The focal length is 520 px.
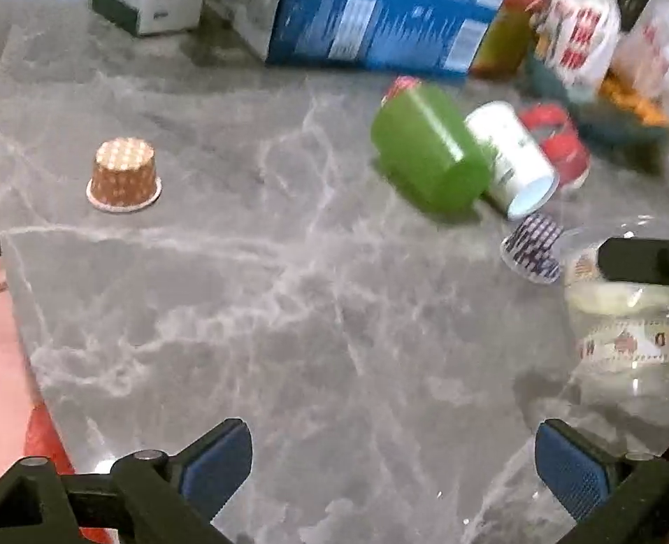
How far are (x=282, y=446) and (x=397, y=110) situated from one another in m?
0.267

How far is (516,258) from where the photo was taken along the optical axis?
361 mm

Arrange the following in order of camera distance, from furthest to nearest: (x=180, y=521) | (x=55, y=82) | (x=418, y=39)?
(x=418, y=39) > (x=55, y=82) > (x=180, y=521)

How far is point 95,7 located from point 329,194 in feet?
1.546

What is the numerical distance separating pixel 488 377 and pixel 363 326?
75mm

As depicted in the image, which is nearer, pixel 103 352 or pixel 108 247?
pixel 103 352

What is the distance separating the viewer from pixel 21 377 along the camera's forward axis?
51.1 centimetres

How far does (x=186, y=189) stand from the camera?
1.089 feet

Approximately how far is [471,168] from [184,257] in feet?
0.692

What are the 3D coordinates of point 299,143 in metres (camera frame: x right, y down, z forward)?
(-0.030, -0.104, 0.416)

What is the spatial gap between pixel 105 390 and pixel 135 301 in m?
0.056

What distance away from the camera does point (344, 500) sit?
0.664 feet

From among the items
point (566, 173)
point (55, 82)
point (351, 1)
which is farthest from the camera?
point (351, 1)

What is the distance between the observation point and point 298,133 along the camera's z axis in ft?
1.404

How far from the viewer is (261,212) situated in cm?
33.3

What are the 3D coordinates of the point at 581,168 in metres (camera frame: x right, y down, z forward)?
(0.241, -0.107, 0.469)

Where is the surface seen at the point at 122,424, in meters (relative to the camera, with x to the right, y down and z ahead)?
(-0.091, 0.063, 0.202)

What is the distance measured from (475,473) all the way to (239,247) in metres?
0.181

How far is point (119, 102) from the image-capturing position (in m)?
0.400

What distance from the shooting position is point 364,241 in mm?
338

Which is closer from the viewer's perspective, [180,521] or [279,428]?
[180,521]

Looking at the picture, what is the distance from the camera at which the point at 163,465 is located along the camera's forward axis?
0.331ft

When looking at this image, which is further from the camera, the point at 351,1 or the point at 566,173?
the point at 351,1
